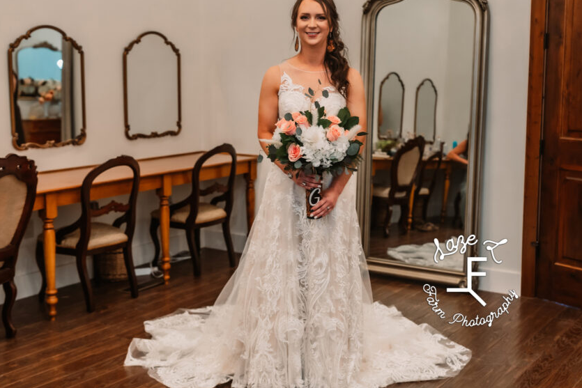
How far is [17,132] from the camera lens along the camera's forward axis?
4.80 m

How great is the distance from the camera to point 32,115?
4891 millimetres

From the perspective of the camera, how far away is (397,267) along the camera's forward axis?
212 inches

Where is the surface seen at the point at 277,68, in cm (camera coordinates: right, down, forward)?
(-7, -62, 348)

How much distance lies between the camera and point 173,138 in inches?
241

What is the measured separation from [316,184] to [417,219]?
2.13 m

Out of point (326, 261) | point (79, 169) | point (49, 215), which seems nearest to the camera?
point (326, 261)

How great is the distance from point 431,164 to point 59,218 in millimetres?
2749

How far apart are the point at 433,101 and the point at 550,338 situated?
1.87 meters

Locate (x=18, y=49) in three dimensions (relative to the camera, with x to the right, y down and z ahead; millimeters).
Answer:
(-1847, -982, 4758)

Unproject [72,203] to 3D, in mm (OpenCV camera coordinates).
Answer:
(-1403, 58, 4534)

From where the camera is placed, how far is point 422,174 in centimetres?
523

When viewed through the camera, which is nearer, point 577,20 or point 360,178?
point 577,20

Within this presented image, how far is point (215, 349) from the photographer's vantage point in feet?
12.2

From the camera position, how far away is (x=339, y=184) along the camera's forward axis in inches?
135

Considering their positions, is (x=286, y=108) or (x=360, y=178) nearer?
(x=286, y=108)

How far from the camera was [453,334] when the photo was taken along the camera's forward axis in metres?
4.22

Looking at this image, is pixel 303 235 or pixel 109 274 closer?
pixel 303 235

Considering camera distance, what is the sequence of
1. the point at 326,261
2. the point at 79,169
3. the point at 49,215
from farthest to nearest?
the point at 79,169
the point at 49,215
the point at 326,261

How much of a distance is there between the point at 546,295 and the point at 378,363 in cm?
177

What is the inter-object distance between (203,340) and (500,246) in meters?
2.35

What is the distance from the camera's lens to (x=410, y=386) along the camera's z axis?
3.50m

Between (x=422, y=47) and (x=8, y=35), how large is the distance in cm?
289
